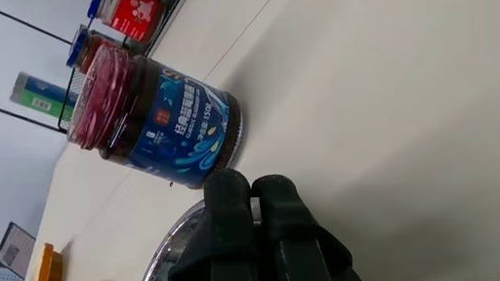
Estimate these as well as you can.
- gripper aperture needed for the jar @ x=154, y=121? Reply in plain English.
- Maybe 2.1 inches.
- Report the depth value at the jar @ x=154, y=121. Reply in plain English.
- I'd estimate 7.2 inches.
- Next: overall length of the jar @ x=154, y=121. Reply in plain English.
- About 3.4 inches.
